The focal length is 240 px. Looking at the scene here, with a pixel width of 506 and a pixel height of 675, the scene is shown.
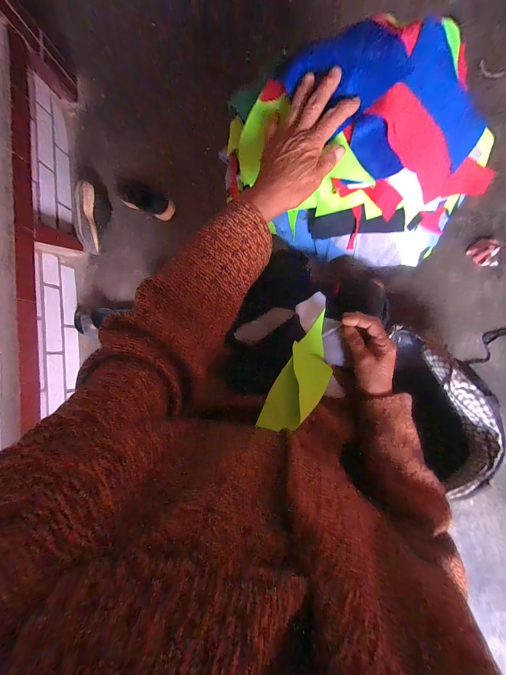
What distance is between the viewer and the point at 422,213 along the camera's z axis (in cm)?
36.1

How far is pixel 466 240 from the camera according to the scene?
2.551 ft

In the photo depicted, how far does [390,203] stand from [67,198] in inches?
48.71

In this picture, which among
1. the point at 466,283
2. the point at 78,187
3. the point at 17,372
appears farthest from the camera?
the point at 78,187

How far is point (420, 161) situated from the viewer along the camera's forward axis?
308 mm

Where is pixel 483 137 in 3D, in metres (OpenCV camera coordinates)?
(0.327, -0.283, 0.339)

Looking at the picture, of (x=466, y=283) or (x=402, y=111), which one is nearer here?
(x=402, y=111)

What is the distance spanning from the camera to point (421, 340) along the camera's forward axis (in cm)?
67.2

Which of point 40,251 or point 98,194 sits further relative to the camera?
point 98,194

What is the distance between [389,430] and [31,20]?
5.550 ft

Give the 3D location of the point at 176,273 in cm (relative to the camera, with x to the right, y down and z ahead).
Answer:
(-8.4, -7.0, 26.2)

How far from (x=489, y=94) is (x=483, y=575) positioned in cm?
160.5

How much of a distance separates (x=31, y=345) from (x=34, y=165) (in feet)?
2.120

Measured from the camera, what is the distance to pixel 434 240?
16.75 inches

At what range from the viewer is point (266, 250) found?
0.988ft

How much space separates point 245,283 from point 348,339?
183 mm

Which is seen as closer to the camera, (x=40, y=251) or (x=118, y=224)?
(x=40, y=251)

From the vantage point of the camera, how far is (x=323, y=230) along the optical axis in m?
0.414

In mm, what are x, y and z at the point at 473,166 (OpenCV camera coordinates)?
(313, -242, 339)

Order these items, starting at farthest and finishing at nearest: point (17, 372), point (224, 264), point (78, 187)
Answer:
point (78, 187), point (17, 372), point (224, 264)

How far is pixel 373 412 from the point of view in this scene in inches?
13.52

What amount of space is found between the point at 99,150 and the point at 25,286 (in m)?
0.560

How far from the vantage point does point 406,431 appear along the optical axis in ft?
1.087
